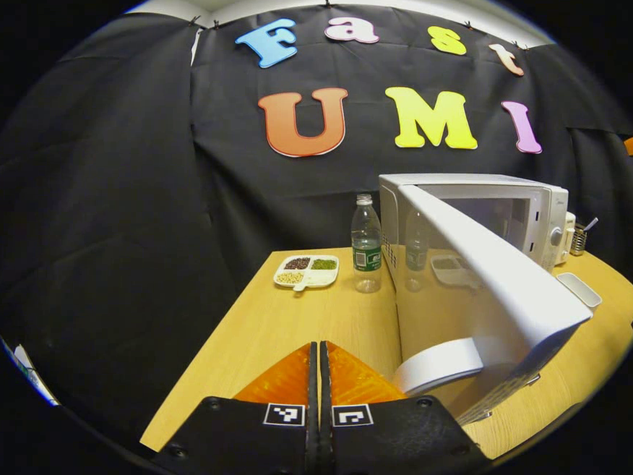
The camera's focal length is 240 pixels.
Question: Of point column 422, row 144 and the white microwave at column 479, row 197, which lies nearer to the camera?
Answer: The white microwave at column 479, row 197

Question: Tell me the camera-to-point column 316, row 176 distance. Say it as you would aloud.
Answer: Seven hundred twenty-three millimetres

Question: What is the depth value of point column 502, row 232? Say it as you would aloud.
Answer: Four hundred four millimetres

